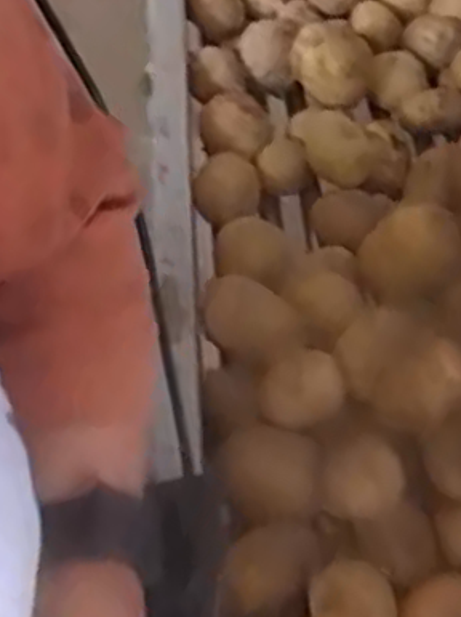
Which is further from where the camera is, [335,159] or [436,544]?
[335,159]

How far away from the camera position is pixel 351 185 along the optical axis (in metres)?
0.722

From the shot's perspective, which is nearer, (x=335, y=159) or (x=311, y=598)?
(x=311, y=598)

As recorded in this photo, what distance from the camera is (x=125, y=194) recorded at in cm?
38.8

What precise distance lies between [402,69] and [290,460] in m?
0.388

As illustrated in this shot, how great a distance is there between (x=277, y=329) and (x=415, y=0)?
0.421m

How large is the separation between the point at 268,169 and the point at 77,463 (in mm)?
459

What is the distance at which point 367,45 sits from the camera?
2.791 feet

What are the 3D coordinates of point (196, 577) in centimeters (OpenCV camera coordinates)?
(-1.2, 10.2, 38.6)

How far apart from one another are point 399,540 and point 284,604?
73 millimetres

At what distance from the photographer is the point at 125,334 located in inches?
15.13

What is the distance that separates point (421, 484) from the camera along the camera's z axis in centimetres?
56.2

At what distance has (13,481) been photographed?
292mm

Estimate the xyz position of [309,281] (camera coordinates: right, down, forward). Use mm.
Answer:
(53, -18, 641)

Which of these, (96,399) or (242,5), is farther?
(242,5)

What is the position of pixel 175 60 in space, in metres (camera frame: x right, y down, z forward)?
(-0.045, -0.204, 0.793)

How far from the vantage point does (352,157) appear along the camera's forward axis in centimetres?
71.2

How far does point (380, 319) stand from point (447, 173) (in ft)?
0.619

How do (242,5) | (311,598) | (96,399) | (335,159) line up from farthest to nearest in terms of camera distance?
(242,5) > (335,159) > (311,598) > (96,399)

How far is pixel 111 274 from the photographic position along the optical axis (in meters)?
0.382

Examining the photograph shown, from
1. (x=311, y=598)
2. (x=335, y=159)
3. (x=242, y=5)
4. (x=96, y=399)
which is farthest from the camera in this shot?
(x=242, y=5)

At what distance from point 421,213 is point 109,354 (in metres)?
0.315

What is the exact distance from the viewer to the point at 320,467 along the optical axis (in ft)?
1.870
